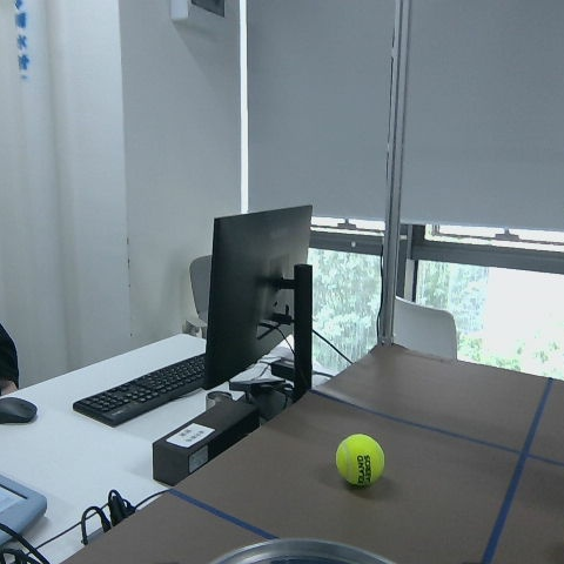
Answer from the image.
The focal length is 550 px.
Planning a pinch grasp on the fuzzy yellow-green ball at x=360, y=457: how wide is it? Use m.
0.065 m, roughly.
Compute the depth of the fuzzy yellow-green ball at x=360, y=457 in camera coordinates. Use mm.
It's 753 mm away.
